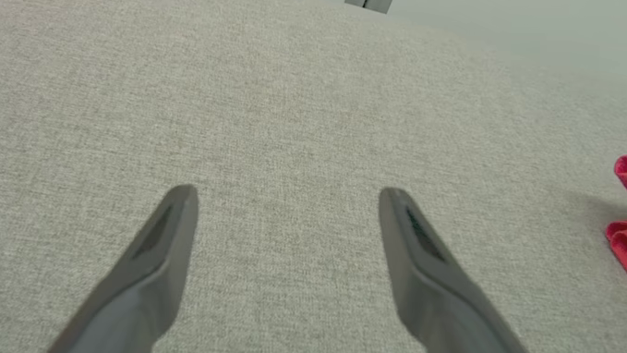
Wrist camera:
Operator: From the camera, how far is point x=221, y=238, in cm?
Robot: 18.4 centimeters
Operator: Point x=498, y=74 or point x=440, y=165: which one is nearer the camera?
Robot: Point x=440, y=165
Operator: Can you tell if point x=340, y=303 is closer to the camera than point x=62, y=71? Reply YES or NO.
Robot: YES
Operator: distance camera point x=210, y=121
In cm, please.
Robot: 22.9 centimeters
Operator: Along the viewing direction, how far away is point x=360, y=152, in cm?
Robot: 24.8 centimeters
